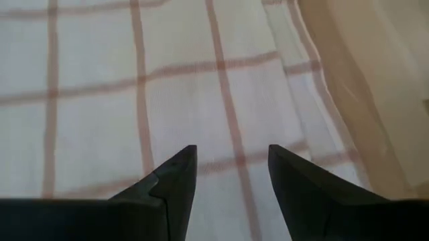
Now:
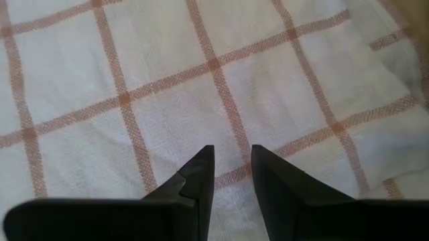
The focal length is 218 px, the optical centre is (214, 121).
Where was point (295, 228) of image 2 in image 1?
on the gripper
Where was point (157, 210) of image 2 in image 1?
on the gripper
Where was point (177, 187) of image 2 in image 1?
on the gripper
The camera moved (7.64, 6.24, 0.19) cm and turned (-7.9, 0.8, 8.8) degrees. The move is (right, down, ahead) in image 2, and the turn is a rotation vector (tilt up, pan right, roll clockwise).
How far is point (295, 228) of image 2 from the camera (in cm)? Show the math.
In image 1: it moves with the camera, so can't triangulate
Depth by eye ≈ 6.2 cm
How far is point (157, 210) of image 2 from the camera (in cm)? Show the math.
In image 1: it moves with the camera, so can't triangulate
Depth by eye ≈ 3.3 cm
